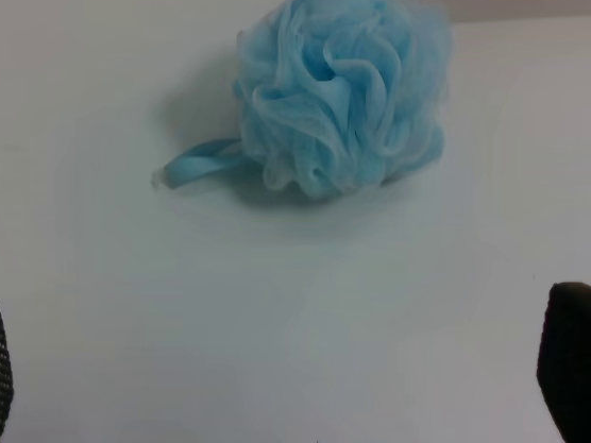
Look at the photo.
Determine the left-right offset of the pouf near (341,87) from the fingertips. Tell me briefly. My estimate is 4.7 centimetres right.
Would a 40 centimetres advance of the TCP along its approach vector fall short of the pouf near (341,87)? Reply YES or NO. NO.
